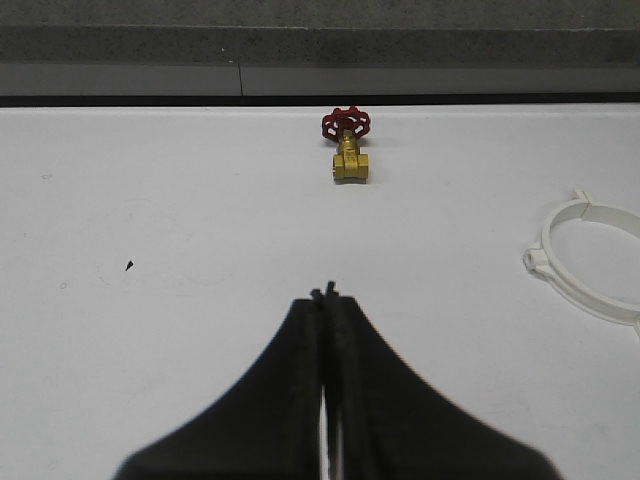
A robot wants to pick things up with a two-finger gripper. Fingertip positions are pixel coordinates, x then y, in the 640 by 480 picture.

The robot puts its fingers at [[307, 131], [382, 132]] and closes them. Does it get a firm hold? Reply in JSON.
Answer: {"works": true}

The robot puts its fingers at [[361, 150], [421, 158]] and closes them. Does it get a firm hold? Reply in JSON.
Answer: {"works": false, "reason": "misses"}

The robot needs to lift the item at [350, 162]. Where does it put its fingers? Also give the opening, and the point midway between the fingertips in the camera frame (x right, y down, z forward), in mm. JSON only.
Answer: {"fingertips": [[328, 147], [368, 147]], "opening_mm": 42, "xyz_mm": [28, -72, 502]}

